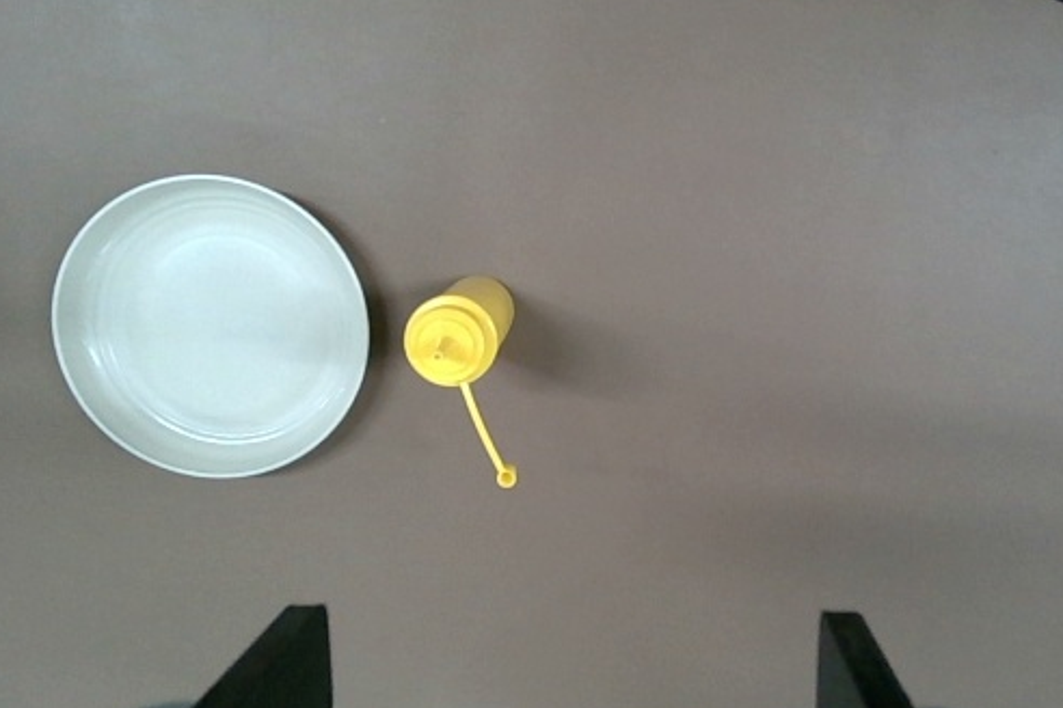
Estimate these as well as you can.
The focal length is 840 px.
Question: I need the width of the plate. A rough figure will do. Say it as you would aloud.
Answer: one hundred ninety-eight millimetres

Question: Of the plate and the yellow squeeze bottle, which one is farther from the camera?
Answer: the plate

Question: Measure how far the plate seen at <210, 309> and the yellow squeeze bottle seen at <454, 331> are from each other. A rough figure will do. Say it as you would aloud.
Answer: two hundred thirty-four millimetres

